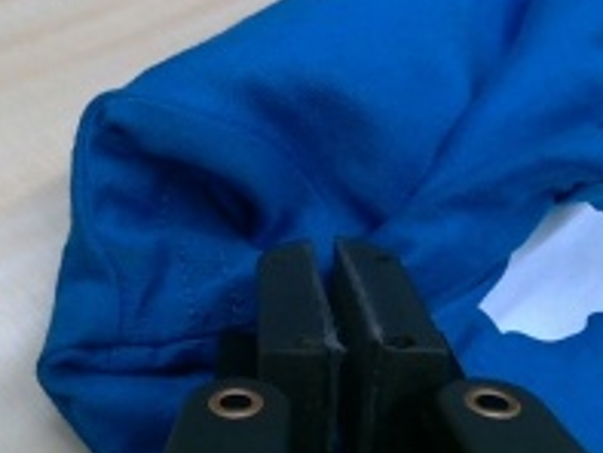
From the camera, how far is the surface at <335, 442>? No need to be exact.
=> 0.08 meters.
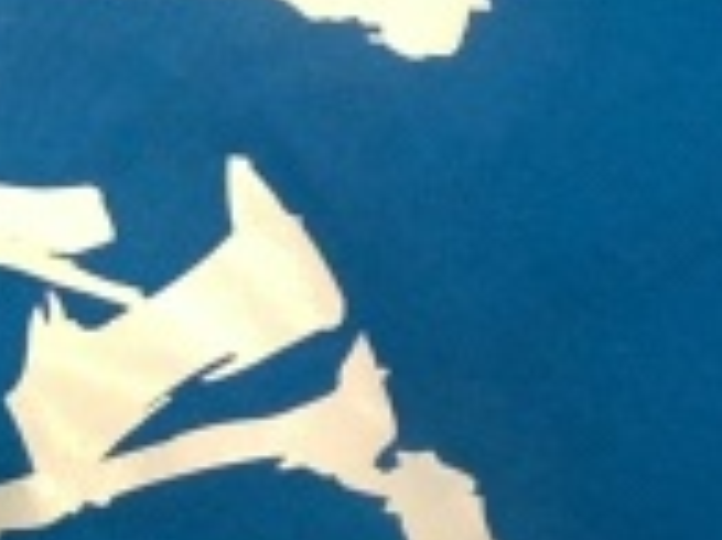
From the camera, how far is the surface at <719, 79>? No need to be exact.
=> 0.10 meters.
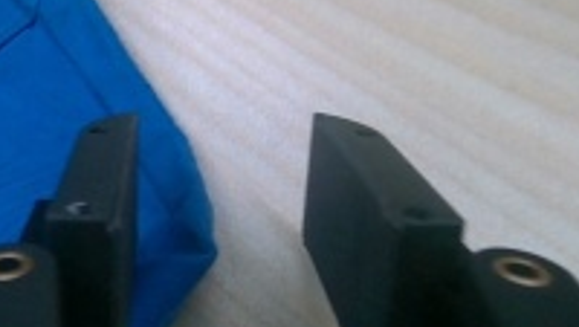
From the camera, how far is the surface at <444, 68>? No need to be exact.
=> 0.14 meters.
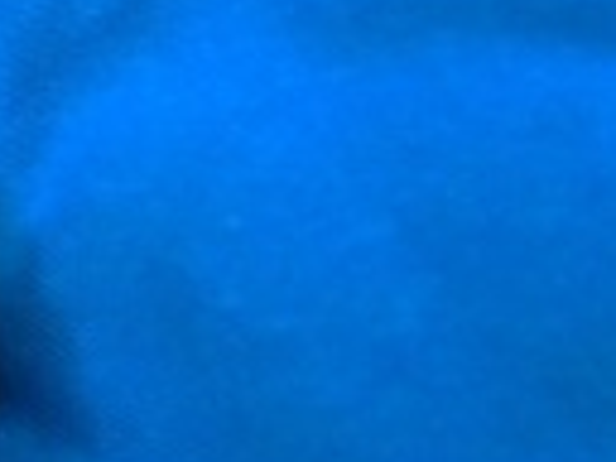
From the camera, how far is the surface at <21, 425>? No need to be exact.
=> 0.08 meters.
